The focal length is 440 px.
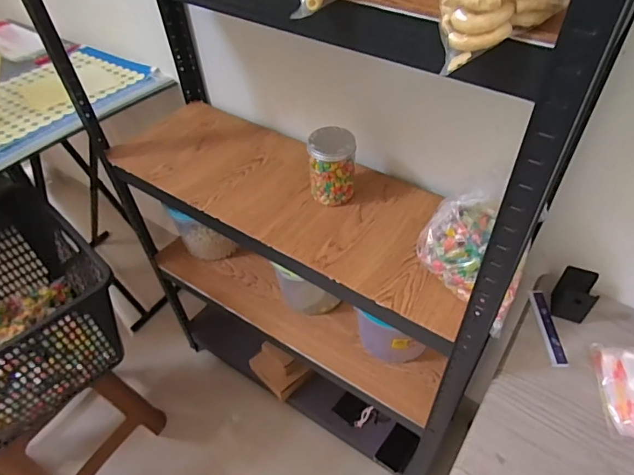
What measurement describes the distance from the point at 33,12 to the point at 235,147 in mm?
431

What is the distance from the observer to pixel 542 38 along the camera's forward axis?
34.0cm

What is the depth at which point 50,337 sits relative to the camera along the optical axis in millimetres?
883

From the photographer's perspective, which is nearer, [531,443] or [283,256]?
[531,443]

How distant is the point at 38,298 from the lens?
120.0 centimetres

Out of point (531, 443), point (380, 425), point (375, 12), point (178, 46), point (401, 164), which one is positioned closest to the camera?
point (375, 12)

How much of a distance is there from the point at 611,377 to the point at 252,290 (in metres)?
0.855

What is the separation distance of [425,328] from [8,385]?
31.21 inches

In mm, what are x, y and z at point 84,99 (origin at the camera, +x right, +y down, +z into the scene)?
(-482, -287, 952)

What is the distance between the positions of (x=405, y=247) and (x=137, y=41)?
2.928 feet

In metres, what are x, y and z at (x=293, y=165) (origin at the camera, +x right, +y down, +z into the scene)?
(-0.049, -0.161, 0.986)

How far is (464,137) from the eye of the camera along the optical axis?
84.8cm

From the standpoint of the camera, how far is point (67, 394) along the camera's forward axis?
40.80 inches

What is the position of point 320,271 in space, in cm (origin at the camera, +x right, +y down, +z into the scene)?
(0.8, 6.0, 78.0)

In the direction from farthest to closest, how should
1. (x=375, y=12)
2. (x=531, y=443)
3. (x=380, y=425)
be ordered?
(x=380, y=425) → (x=531, y=443) → (x=375, y=12)

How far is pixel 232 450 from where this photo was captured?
1.770 meters

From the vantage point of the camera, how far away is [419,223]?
0.852 m

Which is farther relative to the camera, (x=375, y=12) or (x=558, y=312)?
(x=558, y=312)

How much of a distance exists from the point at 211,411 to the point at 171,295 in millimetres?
528

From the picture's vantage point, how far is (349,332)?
109.5 cm

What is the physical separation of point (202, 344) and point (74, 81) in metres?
1.010

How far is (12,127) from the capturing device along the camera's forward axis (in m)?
1.072

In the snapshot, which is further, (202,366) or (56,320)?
(202,366)
